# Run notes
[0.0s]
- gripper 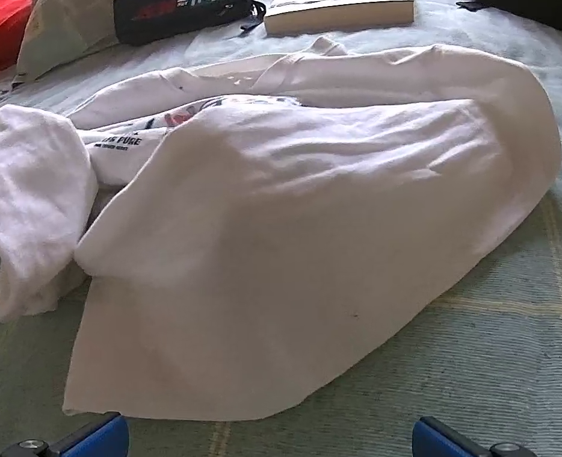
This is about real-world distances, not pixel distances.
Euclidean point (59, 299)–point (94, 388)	0.085 m.
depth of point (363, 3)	0.495 m.
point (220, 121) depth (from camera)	0.164 m.
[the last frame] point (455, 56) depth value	0.290 m.
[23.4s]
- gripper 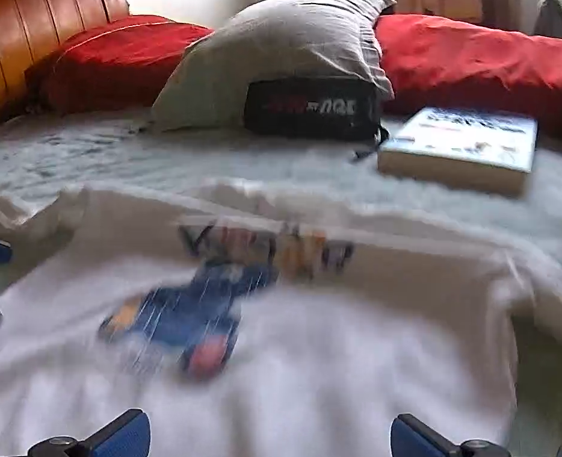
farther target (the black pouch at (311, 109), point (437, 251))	The black pouch at (311, 109).
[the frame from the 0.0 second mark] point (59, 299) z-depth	0.246 m.
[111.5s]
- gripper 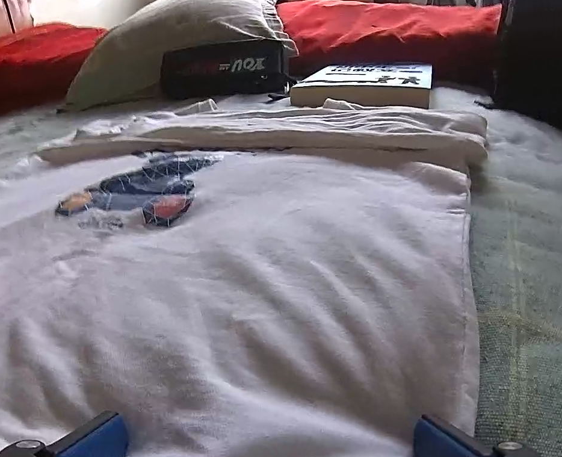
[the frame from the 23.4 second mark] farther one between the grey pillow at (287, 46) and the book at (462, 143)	The grey pillow.
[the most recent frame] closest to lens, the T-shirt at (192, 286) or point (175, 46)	The T-shirt at (192, 286).
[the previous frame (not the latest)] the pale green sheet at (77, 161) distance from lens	0.699 m.
